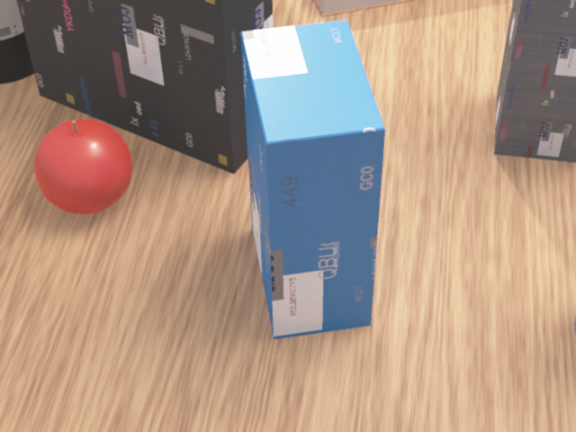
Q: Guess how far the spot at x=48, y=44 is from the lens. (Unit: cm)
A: Roughly 73 centimeters
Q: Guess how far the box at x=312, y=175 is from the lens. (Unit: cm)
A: Roughly 52 centimeters
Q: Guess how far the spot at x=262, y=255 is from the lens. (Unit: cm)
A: Roughly 62 centimeters
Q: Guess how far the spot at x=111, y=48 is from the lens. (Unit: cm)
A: Roughly 70 centimeters
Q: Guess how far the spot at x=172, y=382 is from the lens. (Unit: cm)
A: Roughly 60 centimeters
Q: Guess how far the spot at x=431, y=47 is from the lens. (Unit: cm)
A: Roughly 81 centimeters
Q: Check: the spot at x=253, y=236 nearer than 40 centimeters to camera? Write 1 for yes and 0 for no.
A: 0
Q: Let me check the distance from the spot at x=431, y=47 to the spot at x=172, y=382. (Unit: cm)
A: Roughly 36 centimeters
